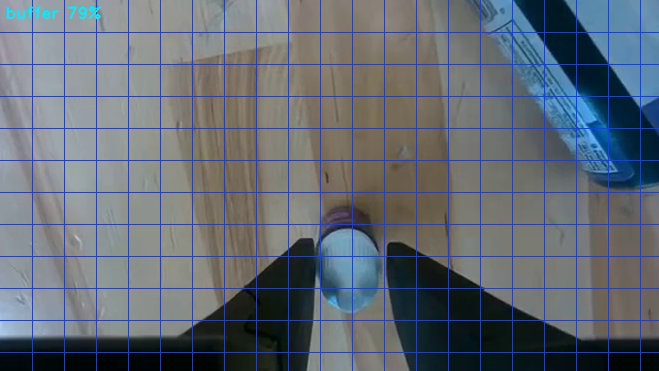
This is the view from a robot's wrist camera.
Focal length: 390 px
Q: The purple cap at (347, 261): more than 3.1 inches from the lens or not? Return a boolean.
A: true
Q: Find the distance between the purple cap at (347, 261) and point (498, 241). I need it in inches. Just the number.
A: 2.4
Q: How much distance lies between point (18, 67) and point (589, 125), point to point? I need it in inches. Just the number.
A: 6.9
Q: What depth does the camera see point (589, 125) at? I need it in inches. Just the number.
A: 4.0
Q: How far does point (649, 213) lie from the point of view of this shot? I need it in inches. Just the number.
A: 5.2
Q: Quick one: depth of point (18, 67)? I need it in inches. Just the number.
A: 5.0
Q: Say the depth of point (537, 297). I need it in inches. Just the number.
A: 5.5
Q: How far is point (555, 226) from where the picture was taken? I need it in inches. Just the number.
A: 5.3
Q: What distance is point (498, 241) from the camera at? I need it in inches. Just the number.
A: 5.3
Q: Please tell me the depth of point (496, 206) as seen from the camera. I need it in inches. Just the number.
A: 5.2
